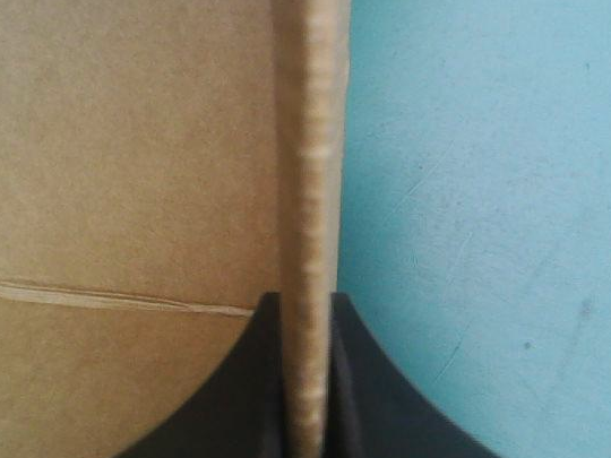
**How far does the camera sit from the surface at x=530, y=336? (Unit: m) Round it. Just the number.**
0.32

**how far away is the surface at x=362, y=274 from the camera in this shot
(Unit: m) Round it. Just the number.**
0.34

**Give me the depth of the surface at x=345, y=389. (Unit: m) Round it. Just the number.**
0.08

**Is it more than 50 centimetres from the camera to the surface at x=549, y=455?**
No

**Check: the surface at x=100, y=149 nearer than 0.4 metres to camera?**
Yes

